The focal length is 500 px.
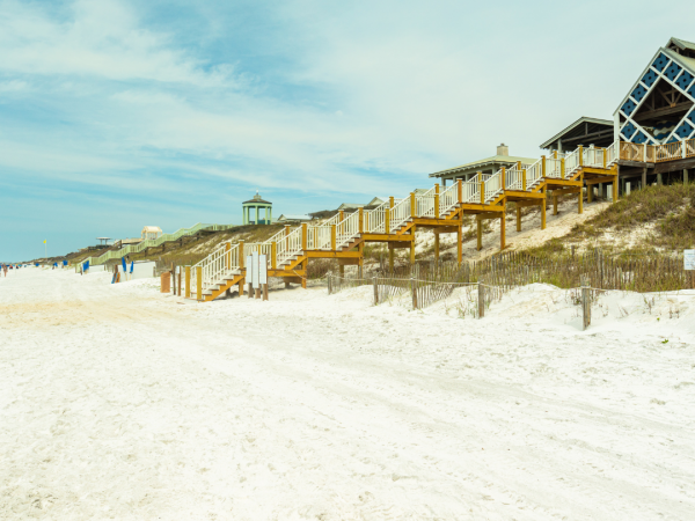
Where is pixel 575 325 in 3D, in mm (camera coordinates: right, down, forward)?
(3943, 1134, 8633)

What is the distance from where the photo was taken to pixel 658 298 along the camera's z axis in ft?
27.7

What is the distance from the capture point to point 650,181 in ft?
82.3

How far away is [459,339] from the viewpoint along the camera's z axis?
8680 millimetres

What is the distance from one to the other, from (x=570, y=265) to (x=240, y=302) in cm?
1000

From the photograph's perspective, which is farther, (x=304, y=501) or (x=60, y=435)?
(x=60, y=435)

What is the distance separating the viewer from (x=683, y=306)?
798 centimetres

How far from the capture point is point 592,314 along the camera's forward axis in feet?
28.8

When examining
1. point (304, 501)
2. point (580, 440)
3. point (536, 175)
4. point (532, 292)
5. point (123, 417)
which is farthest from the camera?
point (536, 175)

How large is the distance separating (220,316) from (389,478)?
411 inches

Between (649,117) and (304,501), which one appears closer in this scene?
(304,501)

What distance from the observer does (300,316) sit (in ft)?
41.4

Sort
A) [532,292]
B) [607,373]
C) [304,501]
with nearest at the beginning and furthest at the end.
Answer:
[304,501], [607,373], [532,292]

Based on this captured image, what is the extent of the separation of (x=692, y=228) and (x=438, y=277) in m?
11.0

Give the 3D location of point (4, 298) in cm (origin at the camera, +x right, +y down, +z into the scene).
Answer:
(-1488, 163, 2159)

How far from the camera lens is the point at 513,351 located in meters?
7.58

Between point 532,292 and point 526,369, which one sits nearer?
point 526,369

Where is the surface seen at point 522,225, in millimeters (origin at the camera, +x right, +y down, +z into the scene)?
(8698, -1751, 24703)

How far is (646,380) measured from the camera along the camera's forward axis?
581 centimetres

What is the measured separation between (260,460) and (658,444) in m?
3.26

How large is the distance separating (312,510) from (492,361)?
455 centimetres

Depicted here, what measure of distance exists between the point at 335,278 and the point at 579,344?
9.77m

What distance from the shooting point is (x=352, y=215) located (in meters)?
18.8
